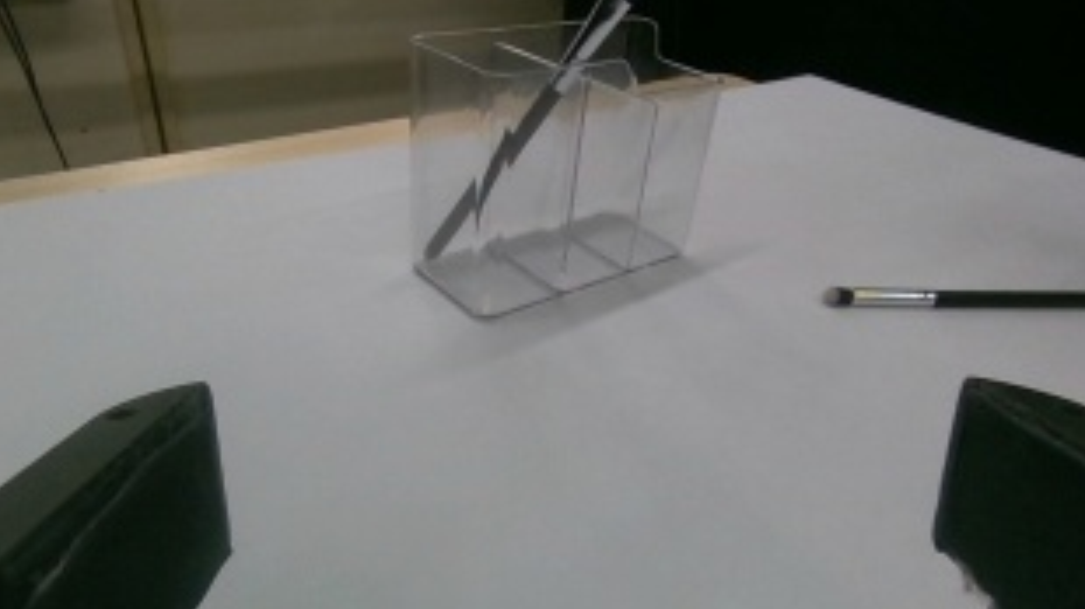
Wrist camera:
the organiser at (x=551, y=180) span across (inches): 5
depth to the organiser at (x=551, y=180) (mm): 295
